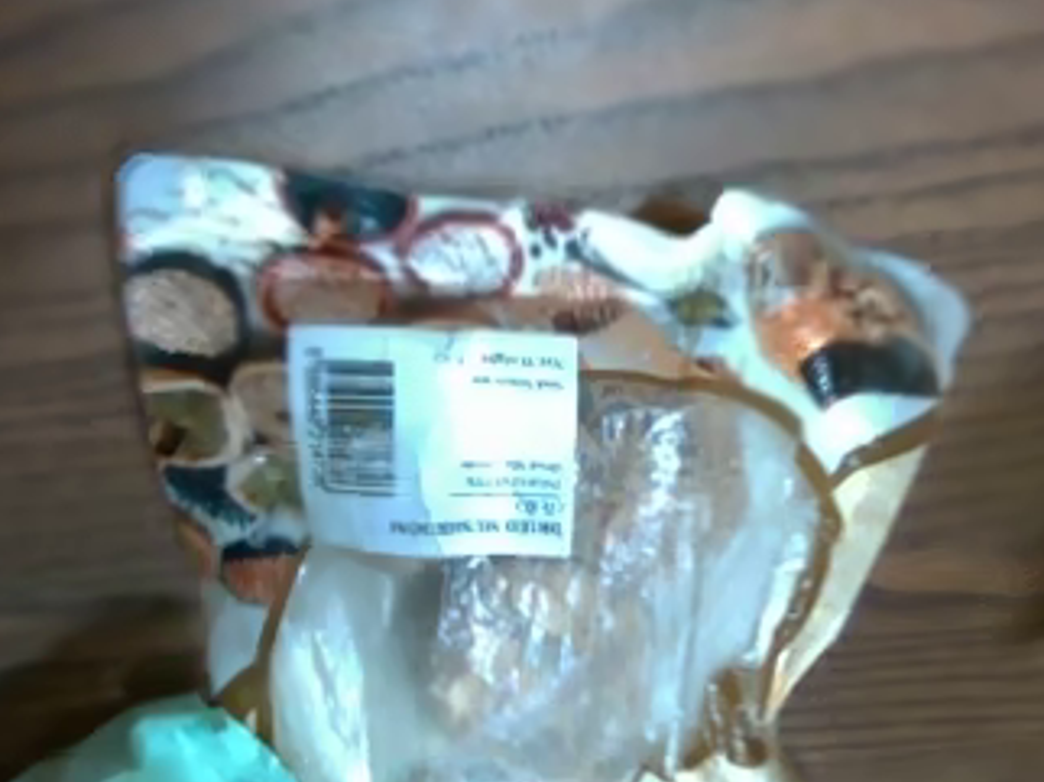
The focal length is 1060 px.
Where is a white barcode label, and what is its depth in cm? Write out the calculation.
Location: (436, 410)
Edge pixels: (299, 441), (575, 441)
Size in the image = 575 - 299 = 276 px
Physical size ≈ 4.8 cm
Distance = focal length · physical size / size in the image = 1060 · 4.8 / 276 = 18.4 cm
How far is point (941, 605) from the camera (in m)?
0.265
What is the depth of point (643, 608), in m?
0.210
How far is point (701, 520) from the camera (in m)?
0.206
